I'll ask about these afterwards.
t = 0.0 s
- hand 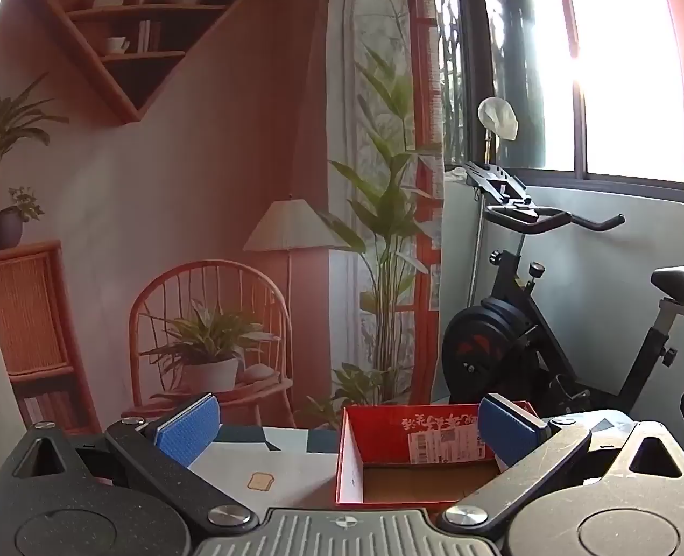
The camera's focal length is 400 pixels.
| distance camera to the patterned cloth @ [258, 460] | 674 millimetres |
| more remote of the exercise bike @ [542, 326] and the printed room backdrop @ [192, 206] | the exercise bike |
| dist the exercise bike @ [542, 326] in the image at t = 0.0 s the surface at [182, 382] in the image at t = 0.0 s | 1104 millimetres |
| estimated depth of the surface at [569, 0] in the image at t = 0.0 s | 1232 millimetres |
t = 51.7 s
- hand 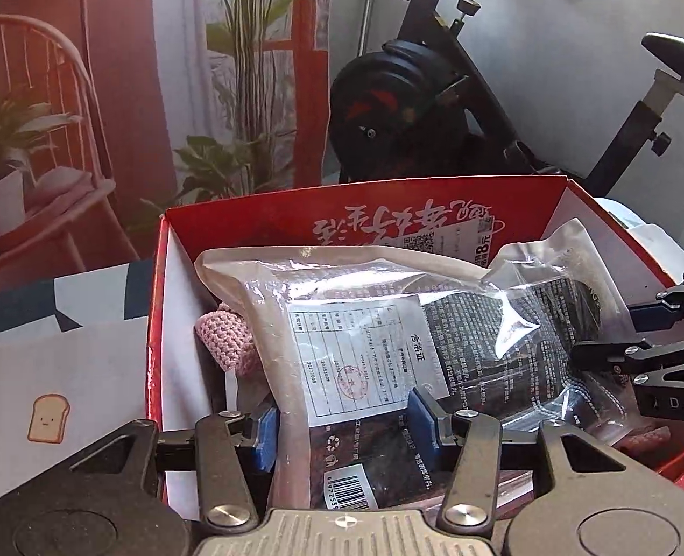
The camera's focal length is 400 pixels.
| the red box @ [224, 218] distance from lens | 239 millimetres |
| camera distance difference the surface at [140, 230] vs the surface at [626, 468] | 621 millimetres |
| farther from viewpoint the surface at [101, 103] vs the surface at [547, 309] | the surface at [101, 103] |
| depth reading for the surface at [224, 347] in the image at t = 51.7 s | 195 millimetres |
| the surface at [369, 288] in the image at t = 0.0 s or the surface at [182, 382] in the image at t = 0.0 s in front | the surface at [182, 382] in the image at t = 0.0 s |
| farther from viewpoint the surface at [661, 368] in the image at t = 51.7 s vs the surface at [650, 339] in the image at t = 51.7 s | the surface at [650, 339] in the image at t = 51.7 s |
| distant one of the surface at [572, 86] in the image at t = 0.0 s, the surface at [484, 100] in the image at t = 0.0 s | the surface at [484, 100] in the image at t = 0.0 s |
